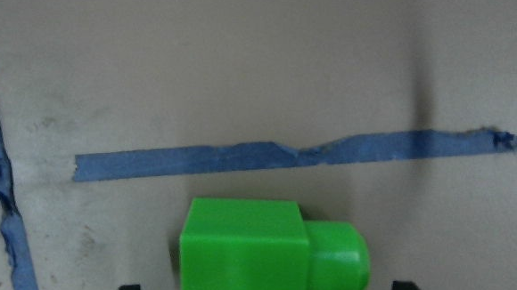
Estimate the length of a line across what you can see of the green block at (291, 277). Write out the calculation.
Actual size ≈ 5.8 cm
Endpoints: (181, 277), (369, 277)
Apparent size = 369 - 181 = 188 px
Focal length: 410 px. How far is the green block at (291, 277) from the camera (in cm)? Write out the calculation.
Distance = focal length · actual size / apparent size = 410 · 5.8 / 188 = 12.6 cm
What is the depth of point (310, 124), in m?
0.142
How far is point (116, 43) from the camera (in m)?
0.139
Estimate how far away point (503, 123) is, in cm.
13.9
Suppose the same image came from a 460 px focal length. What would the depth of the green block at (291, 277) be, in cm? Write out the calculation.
Distance = focal length · actual size / apparent size = 460 · 5.8 / 188 = 14.2 cm
